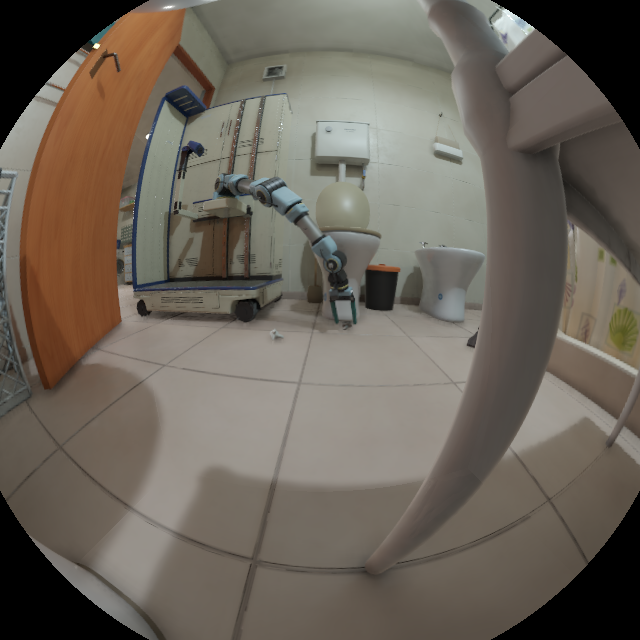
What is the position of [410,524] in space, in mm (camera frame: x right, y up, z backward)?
(45, -102, -68)

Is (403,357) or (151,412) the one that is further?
(403,357)

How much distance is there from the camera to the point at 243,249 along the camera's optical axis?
1.13m

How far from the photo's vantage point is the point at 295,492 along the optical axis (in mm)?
202

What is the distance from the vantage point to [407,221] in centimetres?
138.2

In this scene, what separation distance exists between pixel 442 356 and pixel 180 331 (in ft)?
3.14

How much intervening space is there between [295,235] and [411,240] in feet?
2.74

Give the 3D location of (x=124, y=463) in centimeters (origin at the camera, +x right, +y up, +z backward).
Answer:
(-27.8, -20.4, -17.1)

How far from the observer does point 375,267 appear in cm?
119.3

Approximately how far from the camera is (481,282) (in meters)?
1.45

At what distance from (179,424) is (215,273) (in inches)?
42.06

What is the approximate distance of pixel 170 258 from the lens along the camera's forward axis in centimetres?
116.0

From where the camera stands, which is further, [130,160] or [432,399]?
[130,160]

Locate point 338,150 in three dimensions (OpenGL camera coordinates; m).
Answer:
(0.125, 1.142, -1.161)

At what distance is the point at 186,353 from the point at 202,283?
0.60m

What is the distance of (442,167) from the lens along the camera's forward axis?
4.071 ft

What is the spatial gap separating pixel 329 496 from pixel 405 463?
0.382ft

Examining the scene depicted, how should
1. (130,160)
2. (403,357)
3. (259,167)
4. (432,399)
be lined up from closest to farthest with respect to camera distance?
(432,399)
(403,357)
(259,167)
(130,160)

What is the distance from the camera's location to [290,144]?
1.27 metres

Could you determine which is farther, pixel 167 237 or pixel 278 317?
pixel 167 237

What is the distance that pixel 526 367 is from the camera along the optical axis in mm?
37

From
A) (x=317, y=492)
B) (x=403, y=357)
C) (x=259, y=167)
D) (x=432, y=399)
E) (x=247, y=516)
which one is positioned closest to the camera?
(x=247, y=516)

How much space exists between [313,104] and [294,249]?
4.245ft
